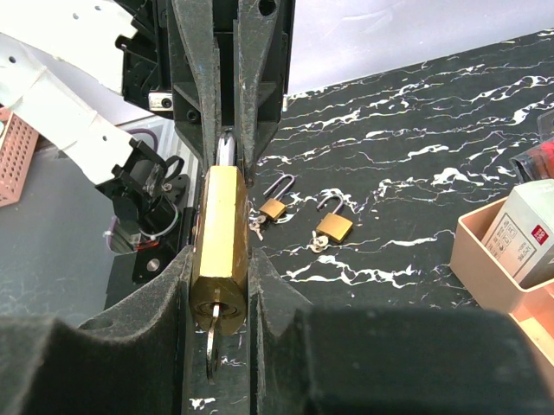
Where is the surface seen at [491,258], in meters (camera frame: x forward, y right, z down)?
(0.340, 0.184, 0.045)

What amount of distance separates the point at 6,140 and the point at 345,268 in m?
0.734

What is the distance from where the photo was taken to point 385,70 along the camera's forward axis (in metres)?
0.697

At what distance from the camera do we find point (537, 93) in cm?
55.6

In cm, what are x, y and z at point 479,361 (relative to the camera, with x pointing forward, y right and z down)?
(3.3, 1.7, 1.3)

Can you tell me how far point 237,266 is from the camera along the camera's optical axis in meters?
0.106

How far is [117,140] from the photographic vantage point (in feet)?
1.476

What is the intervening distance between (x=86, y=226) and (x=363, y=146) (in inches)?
18.89

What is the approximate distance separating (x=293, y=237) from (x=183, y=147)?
31.1cm

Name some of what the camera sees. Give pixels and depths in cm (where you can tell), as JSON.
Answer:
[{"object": "key", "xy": [210, 337]}, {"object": "big brass padlock", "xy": [222, 216], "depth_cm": 11.5}]

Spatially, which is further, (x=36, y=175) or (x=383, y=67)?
(x=36, y=175)

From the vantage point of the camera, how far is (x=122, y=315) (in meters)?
0.077

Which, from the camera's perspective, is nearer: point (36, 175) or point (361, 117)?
point (361, 117)

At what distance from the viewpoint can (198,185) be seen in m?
0.619

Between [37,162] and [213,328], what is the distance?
868 mm

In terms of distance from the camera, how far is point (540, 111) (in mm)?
536

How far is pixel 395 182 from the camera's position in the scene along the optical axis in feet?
1.710

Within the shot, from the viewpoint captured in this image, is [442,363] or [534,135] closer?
[442,363]
